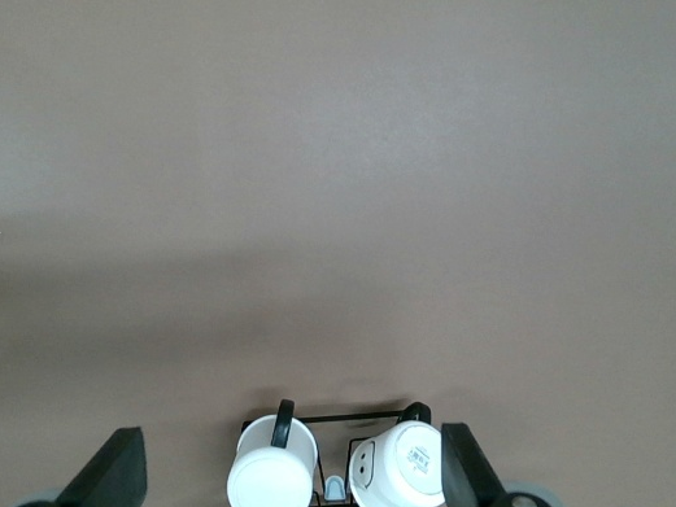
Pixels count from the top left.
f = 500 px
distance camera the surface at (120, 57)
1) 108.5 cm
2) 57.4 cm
2
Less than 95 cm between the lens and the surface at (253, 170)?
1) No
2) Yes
2
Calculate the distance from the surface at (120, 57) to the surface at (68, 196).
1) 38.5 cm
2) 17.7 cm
2
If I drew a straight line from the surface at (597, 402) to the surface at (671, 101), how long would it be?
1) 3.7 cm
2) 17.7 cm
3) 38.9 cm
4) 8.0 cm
3
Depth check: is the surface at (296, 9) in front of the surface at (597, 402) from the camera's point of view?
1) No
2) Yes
2
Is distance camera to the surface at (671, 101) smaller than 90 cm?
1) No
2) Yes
2
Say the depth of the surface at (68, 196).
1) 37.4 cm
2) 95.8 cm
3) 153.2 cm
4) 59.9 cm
4
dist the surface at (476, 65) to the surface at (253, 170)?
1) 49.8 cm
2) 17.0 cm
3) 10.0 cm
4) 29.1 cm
4
